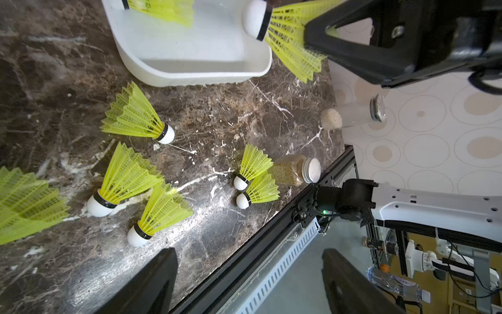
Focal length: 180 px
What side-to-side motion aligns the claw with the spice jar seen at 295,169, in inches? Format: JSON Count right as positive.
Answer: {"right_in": 3.4}
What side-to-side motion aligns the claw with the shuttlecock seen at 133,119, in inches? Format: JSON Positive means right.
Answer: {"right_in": -5.1}
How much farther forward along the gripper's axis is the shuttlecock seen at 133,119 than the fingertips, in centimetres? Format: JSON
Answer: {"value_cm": 13.3}
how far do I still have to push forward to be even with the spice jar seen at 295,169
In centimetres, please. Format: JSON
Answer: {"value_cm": 21.4}
